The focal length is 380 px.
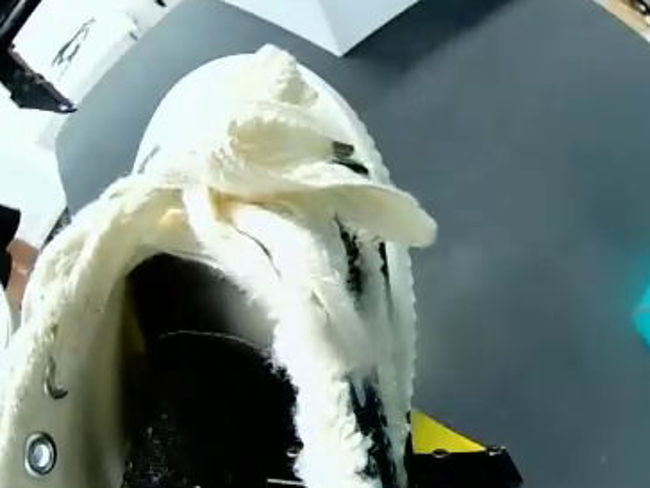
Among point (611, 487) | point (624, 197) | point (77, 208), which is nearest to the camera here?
point (611, 487)

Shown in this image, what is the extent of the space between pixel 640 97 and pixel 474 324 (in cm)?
29.8

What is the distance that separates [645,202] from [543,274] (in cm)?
12.6

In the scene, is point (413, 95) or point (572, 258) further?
point (413, 95)

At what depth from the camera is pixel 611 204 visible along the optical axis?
25.0 cm

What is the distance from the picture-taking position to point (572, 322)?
238 millimetres

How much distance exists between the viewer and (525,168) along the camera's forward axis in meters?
0.283

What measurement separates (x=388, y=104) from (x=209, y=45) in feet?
0.949

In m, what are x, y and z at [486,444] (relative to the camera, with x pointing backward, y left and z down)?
(-0.234, -0.116, 0.149)

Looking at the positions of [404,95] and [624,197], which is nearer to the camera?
[624,197]

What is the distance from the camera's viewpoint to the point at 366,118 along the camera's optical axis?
13.42 inches

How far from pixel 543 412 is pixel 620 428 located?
0.072 m

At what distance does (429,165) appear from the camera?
309 mm

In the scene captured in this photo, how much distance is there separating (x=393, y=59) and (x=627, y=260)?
29.4cm

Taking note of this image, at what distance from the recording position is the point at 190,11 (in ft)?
1.682

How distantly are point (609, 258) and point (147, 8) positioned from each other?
1492 millimetres

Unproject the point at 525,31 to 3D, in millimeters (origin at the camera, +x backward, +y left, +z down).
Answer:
(-323, -203, -241)

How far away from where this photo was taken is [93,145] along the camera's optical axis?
0.483m

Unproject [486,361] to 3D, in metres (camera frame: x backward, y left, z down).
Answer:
(-0.252, -0.118, 0.087)

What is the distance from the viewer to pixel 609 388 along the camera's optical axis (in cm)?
21.3

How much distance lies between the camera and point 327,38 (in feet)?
1.178

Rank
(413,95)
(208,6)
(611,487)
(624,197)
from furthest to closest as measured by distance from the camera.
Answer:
(208,6), (413,95), (624,197), (611,487)

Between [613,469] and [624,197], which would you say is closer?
[613,469]
